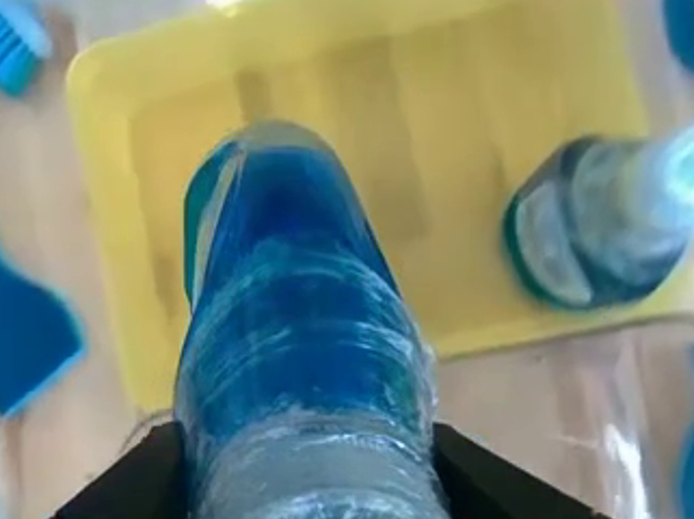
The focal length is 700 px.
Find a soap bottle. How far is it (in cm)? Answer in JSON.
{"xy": [612, 208], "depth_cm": 24.6}
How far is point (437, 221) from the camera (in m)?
0.377
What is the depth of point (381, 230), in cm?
38.2
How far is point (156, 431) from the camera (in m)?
0.102
